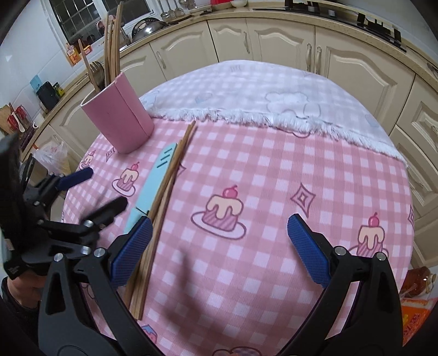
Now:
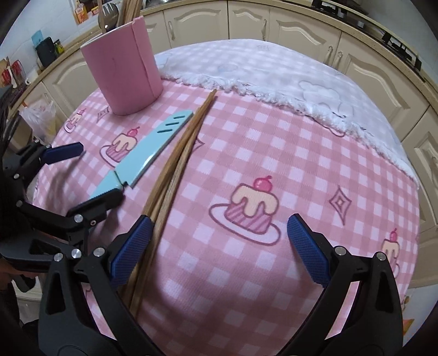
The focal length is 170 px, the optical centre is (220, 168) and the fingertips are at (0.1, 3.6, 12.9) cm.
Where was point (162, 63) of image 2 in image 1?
[152, 102]
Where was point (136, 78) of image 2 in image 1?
[129, 124]
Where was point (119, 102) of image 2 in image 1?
[119, 143]
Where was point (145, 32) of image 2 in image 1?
[128, 86]
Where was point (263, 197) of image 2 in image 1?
[230, 202]
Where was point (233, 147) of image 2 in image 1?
[207, 167]
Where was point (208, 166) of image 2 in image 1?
[189, 185]
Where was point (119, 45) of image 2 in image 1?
[109, 102]
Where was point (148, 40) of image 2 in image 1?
[132, 92]
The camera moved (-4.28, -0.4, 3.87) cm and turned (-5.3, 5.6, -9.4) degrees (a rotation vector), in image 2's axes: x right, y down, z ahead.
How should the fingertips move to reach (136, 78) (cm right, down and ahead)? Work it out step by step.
Match in image 1: (129, 124)
Lens distortion: significant, but it mostly cancels in the depth
Corrected for the turn = (129, 124) rotated by (5.3, -5.6, 9.4) degrees = (114, 86)
Disparity in x = 114 - 136 = -22 px
Pixels from centre = 114 - 220 = -106 px
Depth = (focal length × move right - pixels from centre × move ahead) / disparity = (170 × (-4.28) - (-106) × 3.87) / (-22) = (-727.6 - (-410.22)) / (-22) = -317.38 / (-22) = 14.4 cm
Right of the camera ≈ -8.8 cm
Down from the camera ≈ -9.5 cm
From the fingertips = (right, down, depth) - fingertips = (-8.8, -9.5, 14.4) - (0.1, 3.6, 12.9) = (-8.9, -13.1, 1.5) cm
Between the fingers? no
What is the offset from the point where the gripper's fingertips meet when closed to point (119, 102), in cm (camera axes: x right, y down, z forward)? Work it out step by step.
Match in image 1: (119, 143)
Lens distortion: too large to triangulate
Estimated depth ≈ 16.5 cm
Right of the camera ≈ -12.2 cm
Down from the camera ≈ -8.0 cm
From the fingertips = (right, down, depth) - fingertips = (-12.2, -8.0, 16.5) - (0.1, 3.6, 12.9) = (-12.3, -11.6, 3.6) cm
Between the fingers? no
